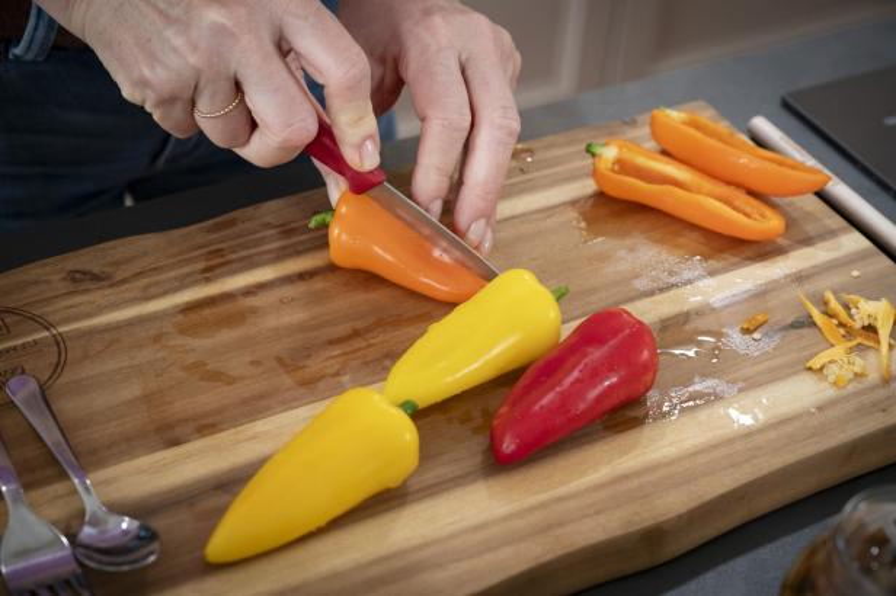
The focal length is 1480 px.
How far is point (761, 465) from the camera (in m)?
0.524
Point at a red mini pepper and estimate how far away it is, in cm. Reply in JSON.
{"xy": [576, 384], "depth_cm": 53.1}
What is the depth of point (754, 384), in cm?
55.3
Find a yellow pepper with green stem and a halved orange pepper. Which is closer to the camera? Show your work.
Yellow pepper with green stem: pixel (319, 476), depth ≈ 49.9 cm
Halved orange pepper: pixel (681, 191), depth ≈ 62.2 cm
Compare the depths: 49.9 < 62.2
Closer: yellow pepper with green stem
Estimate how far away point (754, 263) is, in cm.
61.0
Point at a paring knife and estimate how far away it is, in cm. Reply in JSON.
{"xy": [397, 204], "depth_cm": 58.6}
